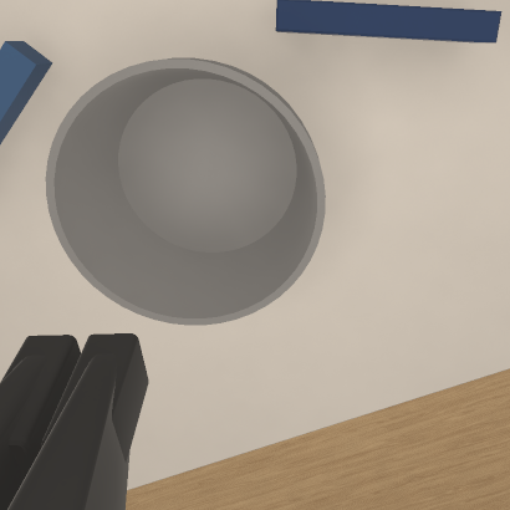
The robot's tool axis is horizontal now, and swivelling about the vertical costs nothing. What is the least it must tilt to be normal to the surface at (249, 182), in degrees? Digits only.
90

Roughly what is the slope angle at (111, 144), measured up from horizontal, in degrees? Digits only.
73

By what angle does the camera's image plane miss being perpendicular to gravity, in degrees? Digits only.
23

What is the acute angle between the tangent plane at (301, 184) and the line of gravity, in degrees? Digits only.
16

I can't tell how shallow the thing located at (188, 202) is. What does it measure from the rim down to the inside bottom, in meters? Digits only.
0.054

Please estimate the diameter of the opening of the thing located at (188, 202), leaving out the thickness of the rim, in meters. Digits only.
0.100

